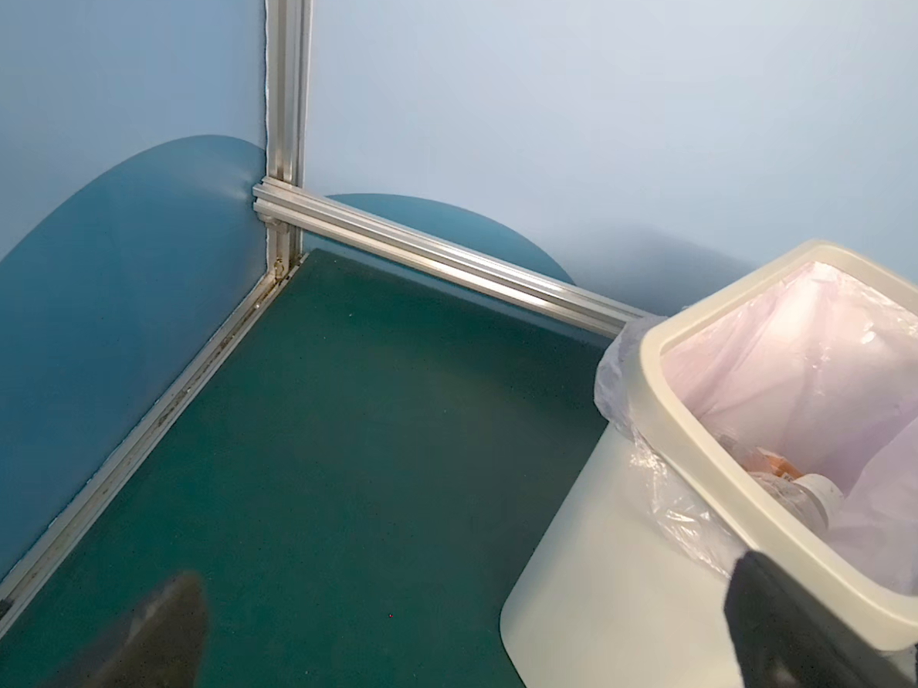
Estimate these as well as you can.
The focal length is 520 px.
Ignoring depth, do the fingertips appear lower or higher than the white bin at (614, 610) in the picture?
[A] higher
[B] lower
[A] higher
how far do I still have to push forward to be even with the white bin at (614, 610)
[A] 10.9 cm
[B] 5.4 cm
[A] 10.9 cm
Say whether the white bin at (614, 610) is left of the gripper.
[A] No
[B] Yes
[A] No
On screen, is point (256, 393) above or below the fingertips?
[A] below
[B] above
[B] above
